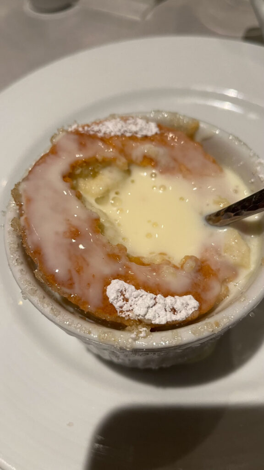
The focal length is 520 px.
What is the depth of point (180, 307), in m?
0.160
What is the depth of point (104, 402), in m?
0.180
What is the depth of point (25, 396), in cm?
17.9
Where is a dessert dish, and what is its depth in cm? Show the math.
Pixel: (135, 222)
Edges: (32, 168), (246, 282)
Apparent span = √((246 − 32)² + (282 − 168)²) = 242 px
Real span ≈ 8.3 cm
Distance from the camera = focal length × real span ÷ apparent span = 520 × 8.3 ÷ 242 = 17.8 cm
